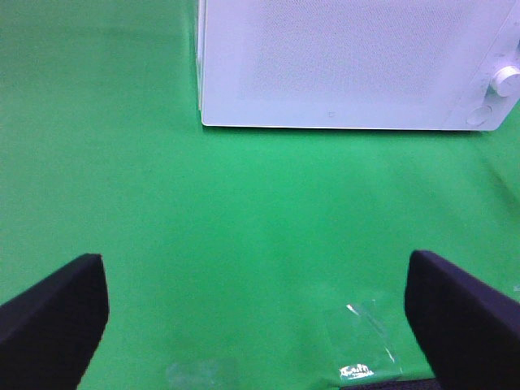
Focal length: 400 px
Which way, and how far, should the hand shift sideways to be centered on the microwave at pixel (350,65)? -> Right by 108 mm
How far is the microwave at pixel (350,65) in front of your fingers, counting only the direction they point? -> 362 mm
